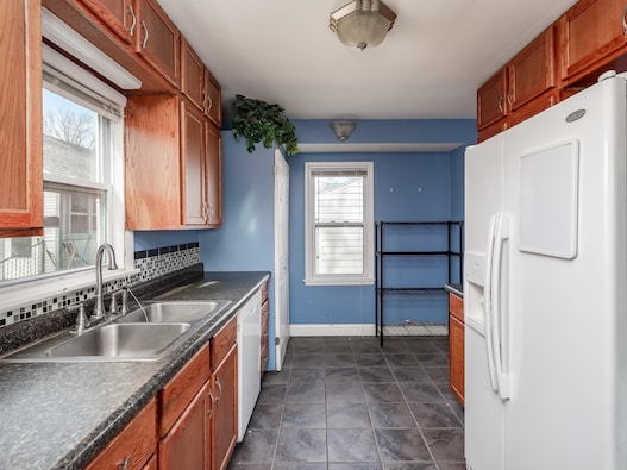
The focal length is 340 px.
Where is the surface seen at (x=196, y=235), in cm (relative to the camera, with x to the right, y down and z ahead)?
(-103, 0, 307)

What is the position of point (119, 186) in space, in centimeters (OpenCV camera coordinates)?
(-114, -29, 206)

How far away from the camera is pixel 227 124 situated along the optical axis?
3.33m

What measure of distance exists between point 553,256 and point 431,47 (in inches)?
65.3

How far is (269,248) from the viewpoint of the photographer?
3.06 metres

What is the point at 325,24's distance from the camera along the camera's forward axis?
1910 millimetres

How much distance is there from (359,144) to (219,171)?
1552mm

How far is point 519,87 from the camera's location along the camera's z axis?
2.21m

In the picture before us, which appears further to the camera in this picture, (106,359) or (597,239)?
(106,359)

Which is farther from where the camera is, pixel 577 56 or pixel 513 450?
pixel 577 56

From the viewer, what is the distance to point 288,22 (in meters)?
1.90

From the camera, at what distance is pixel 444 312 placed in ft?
13.4

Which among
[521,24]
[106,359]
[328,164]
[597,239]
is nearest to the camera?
[597,239]

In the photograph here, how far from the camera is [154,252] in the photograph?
7.85 feet

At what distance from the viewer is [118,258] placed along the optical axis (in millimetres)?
2044

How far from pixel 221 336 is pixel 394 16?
1862mm

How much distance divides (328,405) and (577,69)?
8.43 ft

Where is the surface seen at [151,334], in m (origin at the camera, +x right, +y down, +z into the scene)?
(-0.76, 0.47, 1.64)

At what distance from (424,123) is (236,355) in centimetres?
295

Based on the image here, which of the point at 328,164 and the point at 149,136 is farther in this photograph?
the point at 328,164

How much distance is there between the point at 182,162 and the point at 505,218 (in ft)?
5.80

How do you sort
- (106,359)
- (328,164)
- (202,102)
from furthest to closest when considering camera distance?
(328,164), (202,102), (106,359)

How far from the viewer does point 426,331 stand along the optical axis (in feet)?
13.4
